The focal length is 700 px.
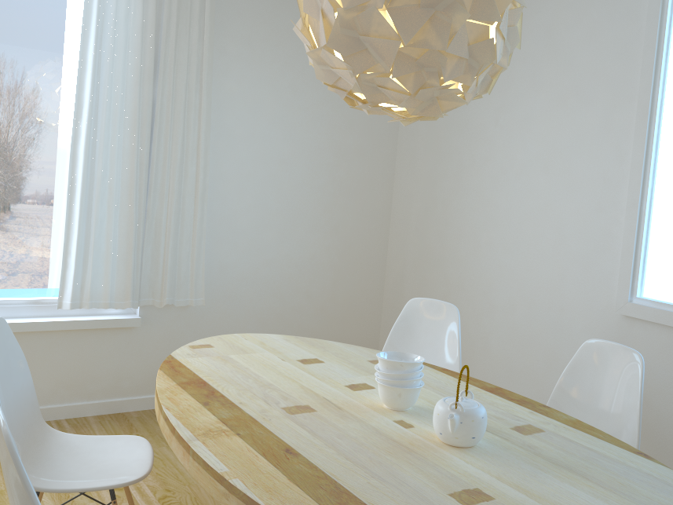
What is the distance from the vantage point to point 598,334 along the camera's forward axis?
3390mm

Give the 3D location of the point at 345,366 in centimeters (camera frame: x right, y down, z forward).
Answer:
(3, 42, 259)

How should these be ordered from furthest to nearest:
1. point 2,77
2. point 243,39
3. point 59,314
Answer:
point 243,39 → point 59,314 → point 2,77

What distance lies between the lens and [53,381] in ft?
12.4

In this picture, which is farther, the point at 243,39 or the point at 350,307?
the point at 350,307

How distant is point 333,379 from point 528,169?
1944 mm

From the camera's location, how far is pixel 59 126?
3700 mm

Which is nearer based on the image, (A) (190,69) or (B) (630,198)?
(B) (630,198)

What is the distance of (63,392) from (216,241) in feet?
3.79

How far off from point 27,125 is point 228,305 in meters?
1.51

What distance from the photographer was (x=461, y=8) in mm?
1616

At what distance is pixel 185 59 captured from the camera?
3.84 meters

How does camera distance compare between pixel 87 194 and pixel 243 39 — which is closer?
pixel 87 194

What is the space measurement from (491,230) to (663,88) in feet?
4.10

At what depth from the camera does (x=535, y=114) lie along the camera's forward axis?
3.73 meters

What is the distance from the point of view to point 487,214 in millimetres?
4036

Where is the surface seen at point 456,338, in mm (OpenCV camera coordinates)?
(533, 379, 3090)

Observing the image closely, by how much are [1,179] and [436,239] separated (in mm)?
2503

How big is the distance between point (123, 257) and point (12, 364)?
1.56m

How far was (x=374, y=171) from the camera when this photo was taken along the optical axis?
4699 mm

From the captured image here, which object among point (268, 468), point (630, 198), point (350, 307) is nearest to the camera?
point (268, 468)

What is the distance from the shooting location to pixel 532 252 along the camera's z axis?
375cm

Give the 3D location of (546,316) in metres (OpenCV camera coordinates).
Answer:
(1.11, 0.34, 3.66)
